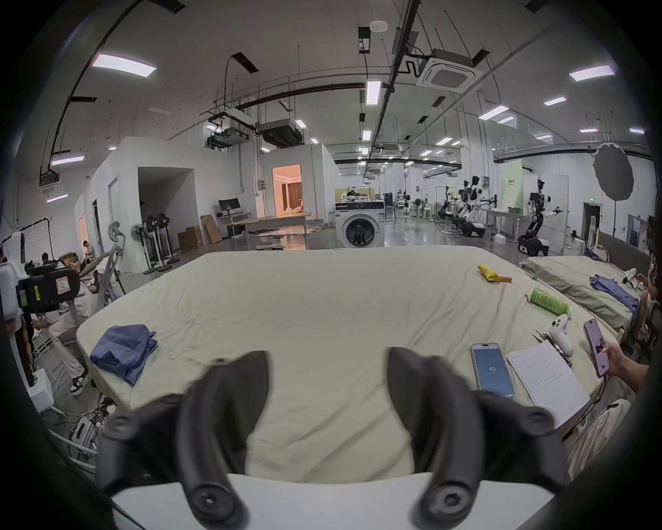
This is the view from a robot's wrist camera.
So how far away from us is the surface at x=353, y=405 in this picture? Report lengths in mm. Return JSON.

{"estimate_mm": 268}

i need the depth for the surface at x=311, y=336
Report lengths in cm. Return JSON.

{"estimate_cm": 44.8}

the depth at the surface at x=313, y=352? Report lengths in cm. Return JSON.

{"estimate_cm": 39.7}

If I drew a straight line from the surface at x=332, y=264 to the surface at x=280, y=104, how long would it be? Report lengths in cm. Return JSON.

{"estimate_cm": 868.0}

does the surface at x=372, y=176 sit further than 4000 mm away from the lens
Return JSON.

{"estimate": true}

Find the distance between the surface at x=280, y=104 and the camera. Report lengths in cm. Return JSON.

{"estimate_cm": 613.1}

